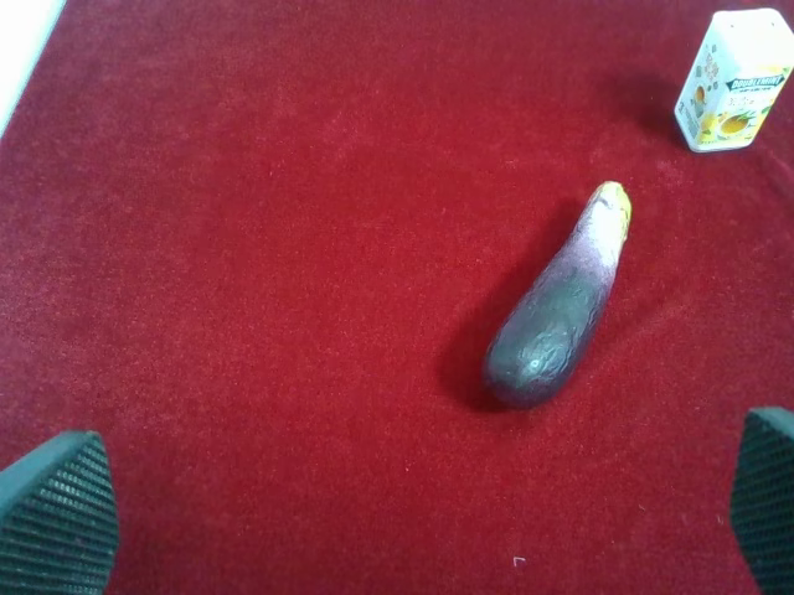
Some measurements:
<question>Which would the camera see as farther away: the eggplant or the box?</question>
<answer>The box is the farther one.</answer>
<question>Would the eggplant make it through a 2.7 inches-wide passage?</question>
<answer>yes</answer>
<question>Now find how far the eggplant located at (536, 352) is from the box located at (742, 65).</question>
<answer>Straight line: 8.6 inches.</answer>
